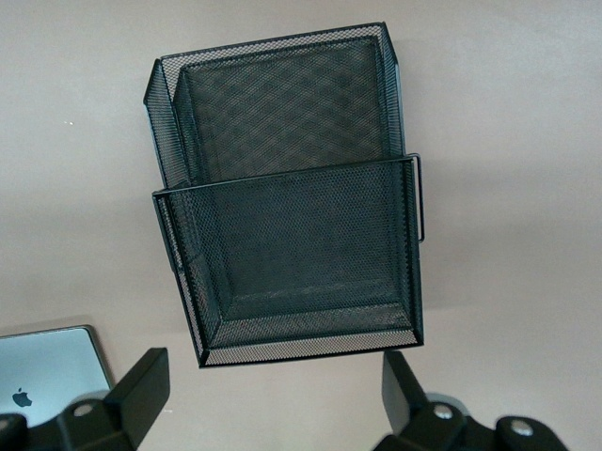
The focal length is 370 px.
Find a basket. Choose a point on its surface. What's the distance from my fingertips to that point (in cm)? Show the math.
Where the fingertips would meet: at (279, 359), depth ≈ 16.4 cm
Basket: at (289, 221), depth ≈ 50.4 cm
Forward = object depth − fingertip depth = 50.4 − 16.4 = 34.0 cm
Right of the fingertips ≈ -0.9 cm
Down from the fingertips ≈ -6.8 cm
Straight-line distance = √(forward² + right² + down²) = √(34.0² + (-0.9)² + (-6.8)²) = 34.7 cm
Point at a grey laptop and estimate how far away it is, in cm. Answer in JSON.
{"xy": [51, 368], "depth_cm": 57.9}
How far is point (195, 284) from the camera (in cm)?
40.5
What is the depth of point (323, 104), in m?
0.462
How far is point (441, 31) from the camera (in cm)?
43.5
